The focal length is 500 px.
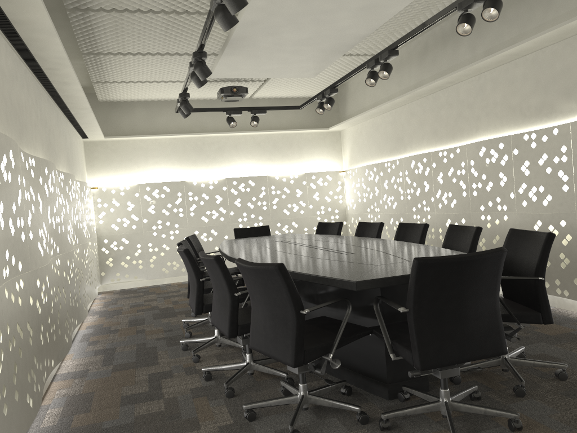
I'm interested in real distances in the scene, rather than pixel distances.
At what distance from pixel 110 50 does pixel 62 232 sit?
1790 millimetres

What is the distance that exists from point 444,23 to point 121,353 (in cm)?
425

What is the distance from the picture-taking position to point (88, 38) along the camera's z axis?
416cm

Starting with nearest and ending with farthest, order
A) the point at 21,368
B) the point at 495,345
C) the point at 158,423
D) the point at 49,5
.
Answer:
the point at 495,345 < the point at 21,368 < the point at 158,423 < the point at 49,5

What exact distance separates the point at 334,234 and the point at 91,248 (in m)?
2.88

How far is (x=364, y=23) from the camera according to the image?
334cm

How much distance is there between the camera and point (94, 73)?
17.0 ft

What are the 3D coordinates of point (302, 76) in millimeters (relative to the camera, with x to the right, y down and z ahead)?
(129, -1298, 4652)

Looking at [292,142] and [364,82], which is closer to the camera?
[364,82]

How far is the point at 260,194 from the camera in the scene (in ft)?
23.7

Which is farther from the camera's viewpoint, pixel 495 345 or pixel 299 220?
pixel 299 220

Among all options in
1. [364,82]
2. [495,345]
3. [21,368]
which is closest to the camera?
[495,345]

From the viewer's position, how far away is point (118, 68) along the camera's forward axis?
5.09 metres

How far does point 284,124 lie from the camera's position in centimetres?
746

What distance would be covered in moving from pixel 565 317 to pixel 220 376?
2520 mm

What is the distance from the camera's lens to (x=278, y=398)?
92.2 inches

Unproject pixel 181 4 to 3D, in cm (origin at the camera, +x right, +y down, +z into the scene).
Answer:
(-78, -154, 363)

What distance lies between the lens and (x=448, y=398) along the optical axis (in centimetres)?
214

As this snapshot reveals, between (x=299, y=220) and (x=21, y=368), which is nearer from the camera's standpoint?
(x=21, y=368)

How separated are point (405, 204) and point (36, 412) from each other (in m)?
4.50

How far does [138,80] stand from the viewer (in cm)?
569

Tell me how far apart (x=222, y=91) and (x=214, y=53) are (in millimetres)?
835

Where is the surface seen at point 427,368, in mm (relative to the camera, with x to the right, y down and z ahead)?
(542, 591, 1943)
